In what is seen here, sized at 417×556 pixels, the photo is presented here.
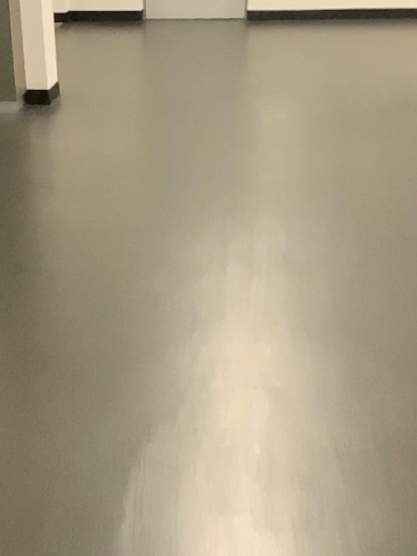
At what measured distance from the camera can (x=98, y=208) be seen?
4.76 meters

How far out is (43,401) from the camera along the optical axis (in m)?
3.07

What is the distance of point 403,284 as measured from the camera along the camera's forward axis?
3.89 m

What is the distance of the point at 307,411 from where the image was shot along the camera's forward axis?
9.84ft

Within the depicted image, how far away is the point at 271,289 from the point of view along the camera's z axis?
3849 mm

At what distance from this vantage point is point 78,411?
3.01 metres
